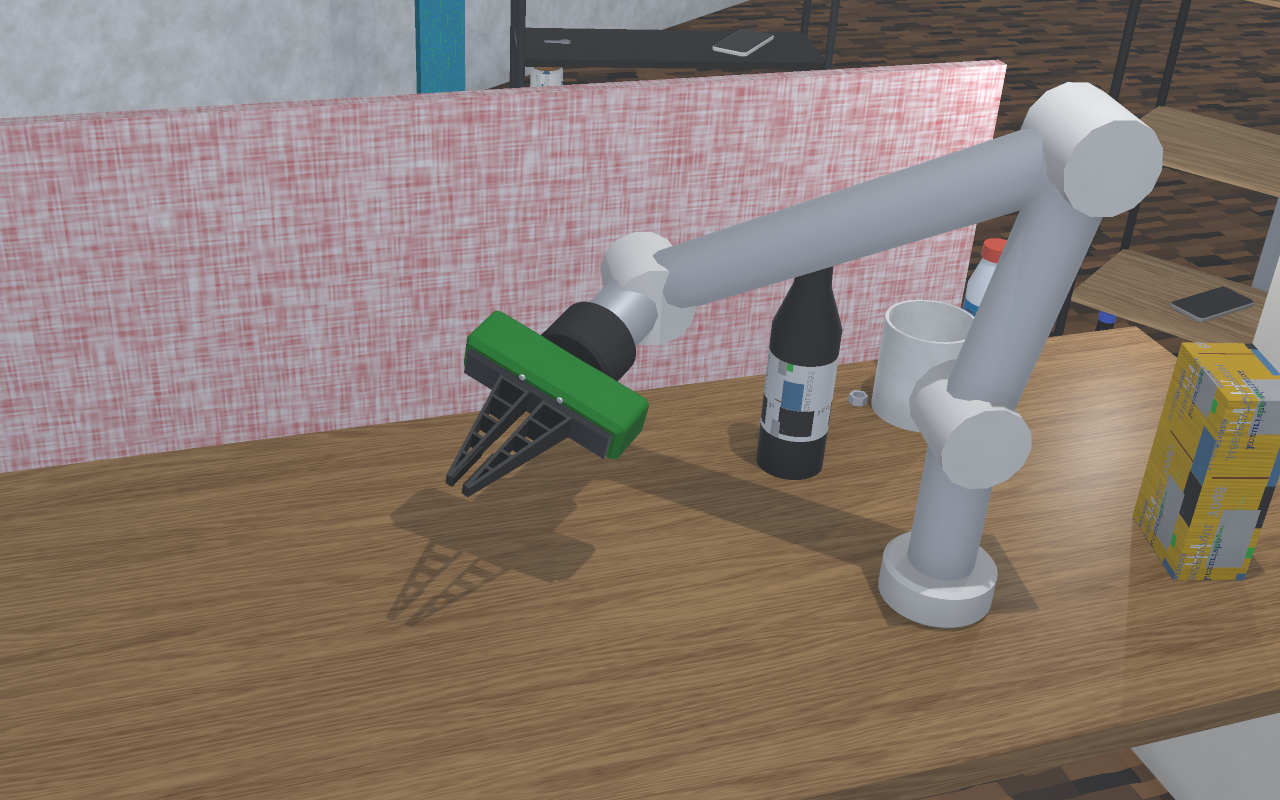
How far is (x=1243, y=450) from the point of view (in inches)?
44.11

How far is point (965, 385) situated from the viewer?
1.034m

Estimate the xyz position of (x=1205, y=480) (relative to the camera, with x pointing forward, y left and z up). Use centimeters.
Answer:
(113.3, -44.2, -6.3)

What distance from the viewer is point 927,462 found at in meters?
1.081

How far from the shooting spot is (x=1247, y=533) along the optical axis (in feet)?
3.817

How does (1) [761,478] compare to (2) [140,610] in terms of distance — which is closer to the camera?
(2) [140,610]

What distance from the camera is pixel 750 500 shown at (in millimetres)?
1248

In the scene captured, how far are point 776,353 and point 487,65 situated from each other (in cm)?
307.1

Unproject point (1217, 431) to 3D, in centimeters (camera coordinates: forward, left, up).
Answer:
(111.2, -44.3, -2.4)

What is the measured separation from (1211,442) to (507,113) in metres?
0.820

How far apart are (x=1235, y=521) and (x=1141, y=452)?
0.663ft

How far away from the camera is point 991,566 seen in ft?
3.700

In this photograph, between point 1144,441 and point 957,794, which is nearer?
point 1144,441

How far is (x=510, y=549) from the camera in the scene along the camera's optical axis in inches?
46.03

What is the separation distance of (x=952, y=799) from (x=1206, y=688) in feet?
2.849

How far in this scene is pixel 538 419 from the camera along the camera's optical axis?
108.1 cm

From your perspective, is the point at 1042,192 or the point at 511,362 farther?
the point at 511,362
